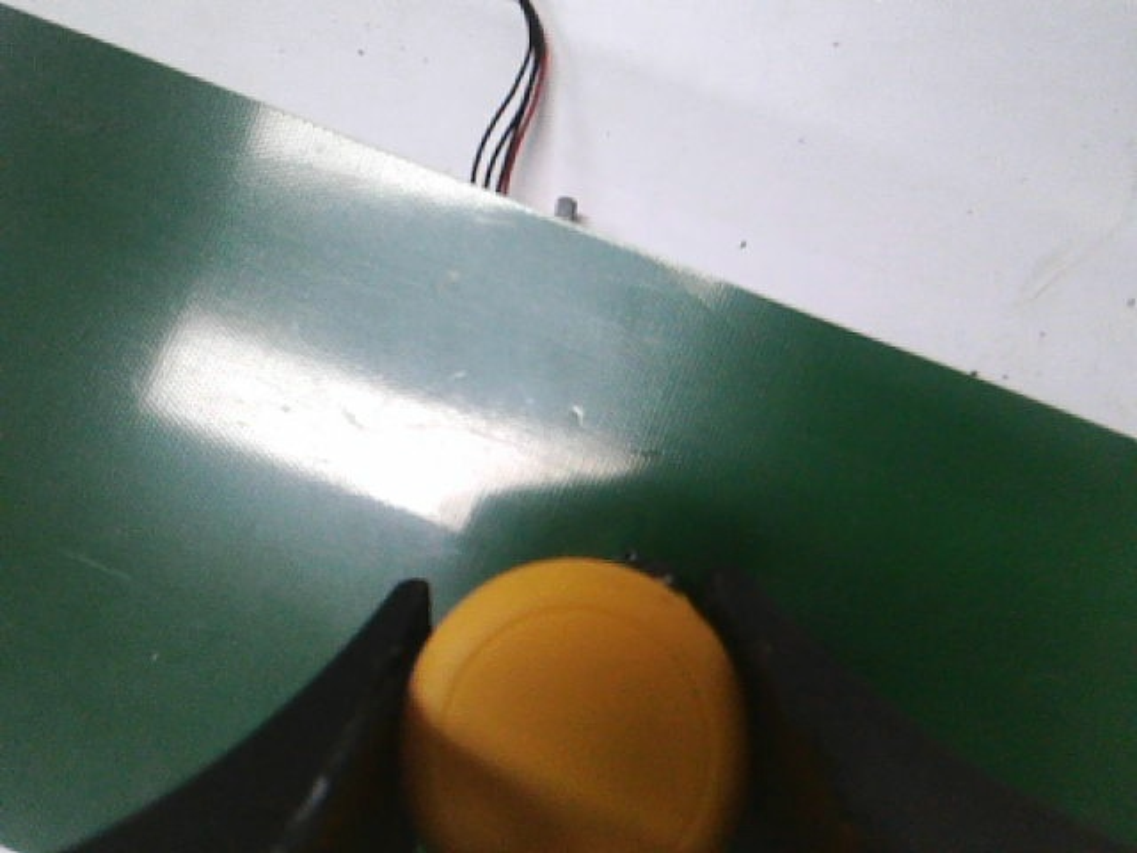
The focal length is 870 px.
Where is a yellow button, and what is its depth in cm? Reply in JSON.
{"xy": [574, 720], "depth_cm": 8.5}
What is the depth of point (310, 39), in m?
0.262
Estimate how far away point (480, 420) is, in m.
0.174
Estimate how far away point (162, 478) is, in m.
0.174
